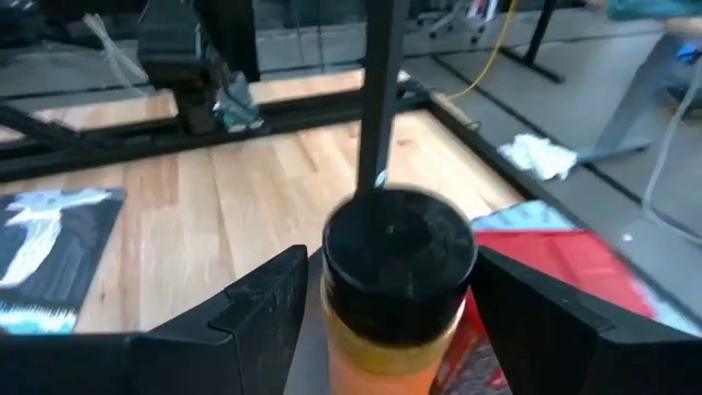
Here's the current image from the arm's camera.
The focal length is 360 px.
<question>the black lid @ x=398, y=247 broader than 0.067 m
Answer in JSON.</question>
<answer>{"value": false}</answer>
